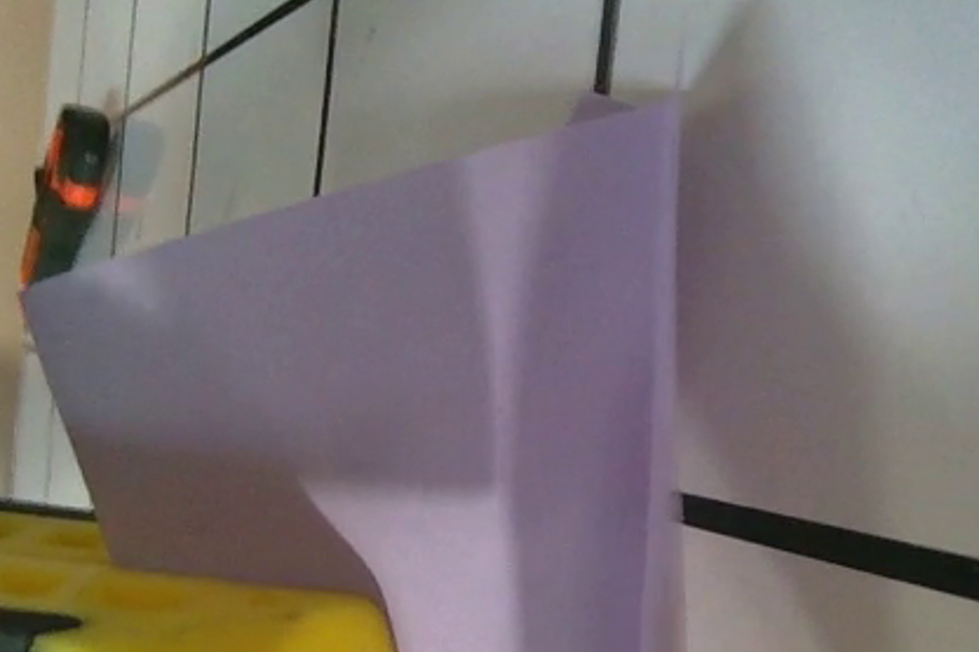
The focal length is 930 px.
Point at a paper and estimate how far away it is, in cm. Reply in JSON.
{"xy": [393, 392], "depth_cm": 10.9}
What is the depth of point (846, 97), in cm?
10.1
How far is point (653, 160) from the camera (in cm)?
11.4
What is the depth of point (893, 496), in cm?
9.4
